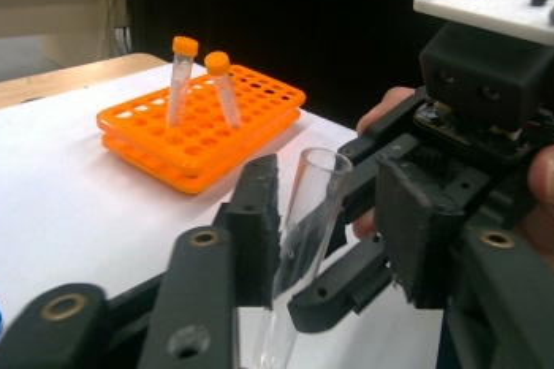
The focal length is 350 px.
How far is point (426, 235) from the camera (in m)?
0.073
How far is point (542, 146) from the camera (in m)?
0.132
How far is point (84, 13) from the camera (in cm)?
152.4
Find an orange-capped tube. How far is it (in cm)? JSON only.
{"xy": [184, 45], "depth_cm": 29.8}
